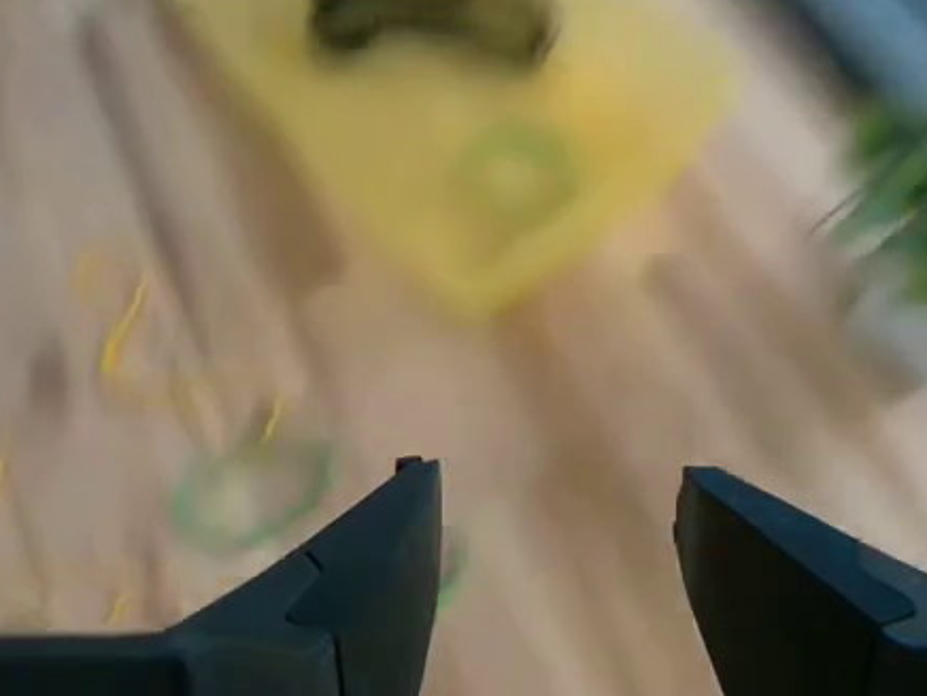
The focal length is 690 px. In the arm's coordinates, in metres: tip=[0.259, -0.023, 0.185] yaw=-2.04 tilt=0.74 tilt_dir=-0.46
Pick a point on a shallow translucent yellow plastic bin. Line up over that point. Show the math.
Shallow translucent yellow plastic bin: at (485, 162)
Going straight down, the gripper lands at: (526, 586)
Gap right in the picture ≈ -0.021 m
Gap up in the picture ≈ 0.225 m
Picture right, in the arm's axes = (cos(yaw), sin(yaw)) = (cos(-2.04), sin(-2.04)) = (-0.452, -0.892)
Picture up, in the arm's axes = (-sin(yaw), cos(yaw)) = (0.892, -0.452)
Move = gap right × picture right + gap up × picture up = -0.021 × (-0.452, -0.892) + 0.225 × (0.892, -0.452) = (0.210, -0.083) m
Target = tip + move = (0.259, -0.023) + (0.210, -0.083) = (0.469, -0.106) m
Distance to move = √(0.210² + (-0.083)²) = 0.226 m
Lined up before moving (within 0.02 m)? 0.226 ≥ 0.02, so no
